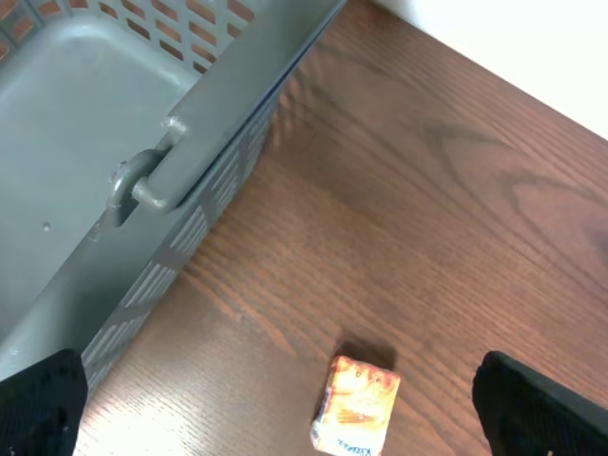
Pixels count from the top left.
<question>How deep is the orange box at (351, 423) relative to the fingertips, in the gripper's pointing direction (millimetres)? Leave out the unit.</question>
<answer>151</answer>
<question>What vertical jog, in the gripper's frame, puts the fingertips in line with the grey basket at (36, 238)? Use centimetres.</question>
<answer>down: 9.3</answer>
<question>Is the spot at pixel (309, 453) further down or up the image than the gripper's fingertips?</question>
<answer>down</answer>
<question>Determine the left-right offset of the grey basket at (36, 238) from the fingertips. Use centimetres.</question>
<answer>left: 21.2</answer>
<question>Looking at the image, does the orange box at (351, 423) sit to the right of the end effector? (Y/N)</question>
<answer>Y</answer>
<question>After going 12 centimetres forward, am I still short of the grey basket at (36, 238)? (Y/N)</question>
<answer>Y</answer>
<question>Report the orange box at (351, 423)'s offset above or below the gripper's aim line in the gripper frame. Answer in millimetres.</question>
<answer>down: 207</answer>
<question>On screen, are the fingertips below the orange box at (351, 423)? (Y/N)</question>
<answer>N</answer>
